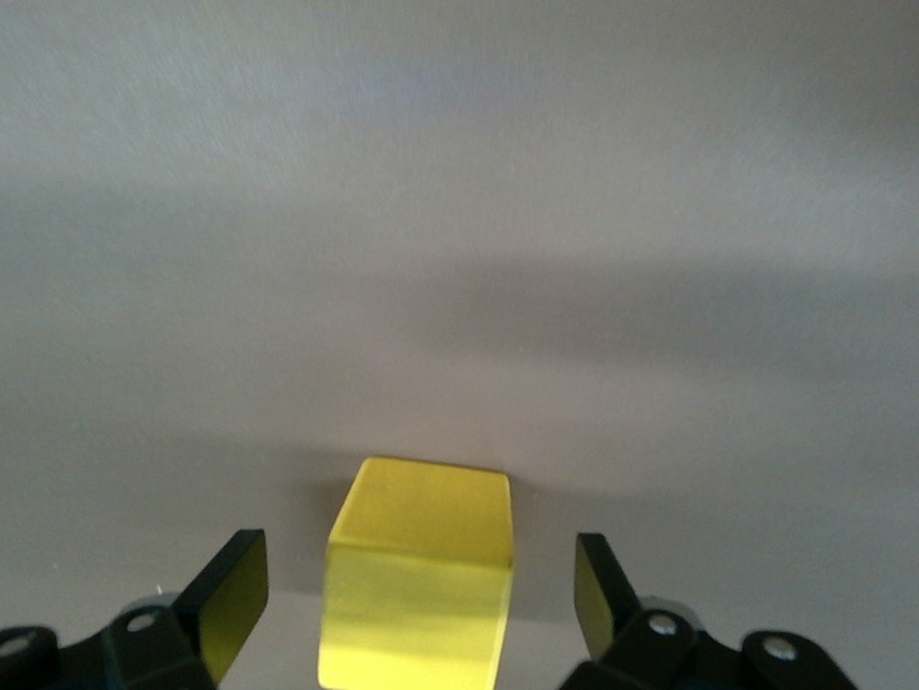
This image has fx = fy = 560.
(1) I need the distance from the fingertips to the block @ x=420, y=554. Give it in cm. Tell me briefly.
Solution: Roughly 2 cm.
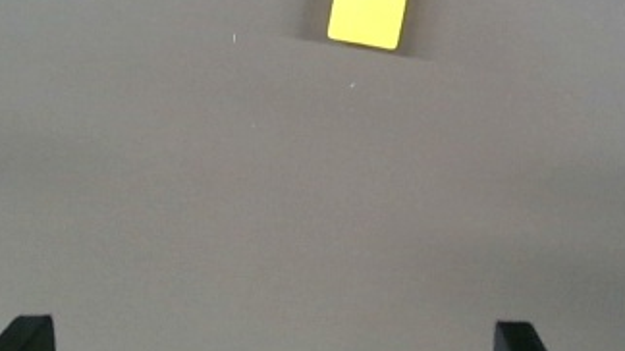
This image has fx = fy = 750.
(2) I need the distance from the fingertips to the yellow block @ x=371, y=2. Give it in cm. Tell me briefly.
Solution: Roughly 37 cm.
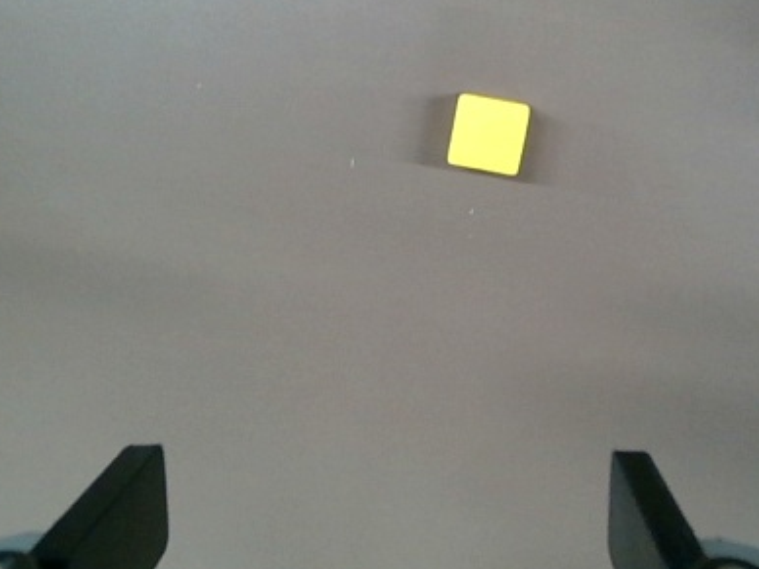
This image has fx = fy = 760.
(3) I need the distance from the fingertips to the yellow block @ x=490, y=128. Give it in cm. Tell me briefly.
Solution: Roughly 37 cm.
